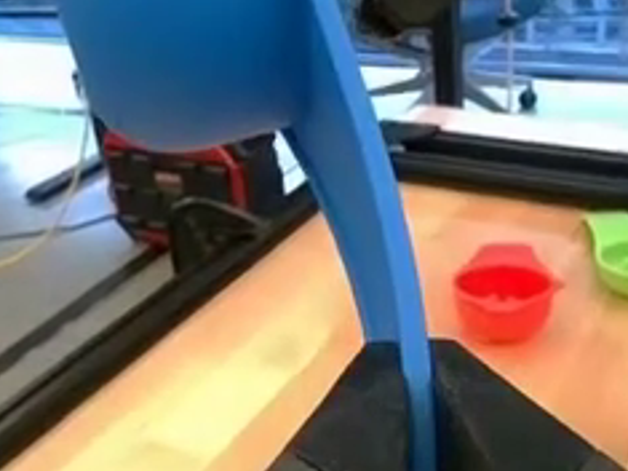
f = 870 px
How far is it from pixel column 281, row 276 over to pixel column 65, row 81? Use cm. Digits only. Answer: 353.6
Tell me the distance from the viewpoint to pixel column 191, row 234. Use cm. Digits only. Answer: 65.1
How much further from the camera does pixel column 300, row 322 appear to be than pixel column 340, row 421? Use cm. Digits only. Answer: 47.6
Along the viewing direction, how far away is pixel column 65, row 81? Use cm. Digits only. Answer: 389.2
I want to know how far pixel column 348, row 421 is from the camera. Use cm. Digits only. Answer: 8.1
